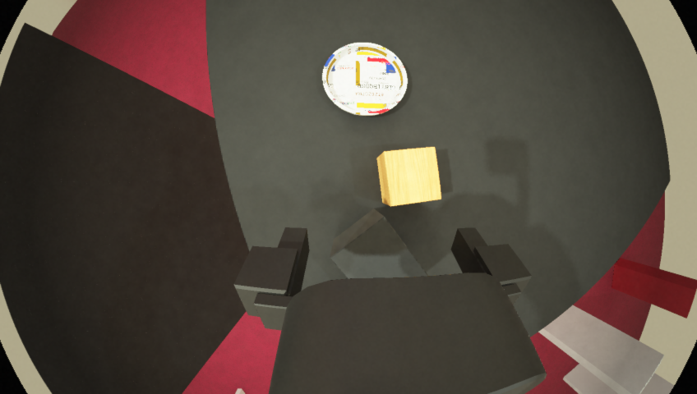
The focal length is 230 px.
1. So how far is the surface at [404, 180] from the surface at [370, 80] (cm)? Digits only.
11.4
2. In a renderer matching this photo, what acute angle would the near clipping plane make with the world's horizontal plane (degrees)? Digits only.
2
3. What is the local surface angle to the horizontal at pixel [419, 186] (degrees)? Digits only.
0
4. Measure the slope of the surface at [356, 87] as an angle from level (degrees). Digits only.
0
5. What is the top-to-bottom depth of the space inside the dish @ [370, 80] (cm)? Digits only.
0.9
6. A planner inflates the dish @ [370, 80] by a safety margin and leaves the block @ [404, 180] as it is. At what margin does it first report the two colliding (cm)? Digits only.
4.0
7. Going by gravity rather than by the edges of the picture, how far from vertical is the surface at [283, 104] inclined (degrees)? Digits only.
90
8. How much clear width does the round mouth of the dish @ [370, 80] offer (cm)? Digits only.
7.7
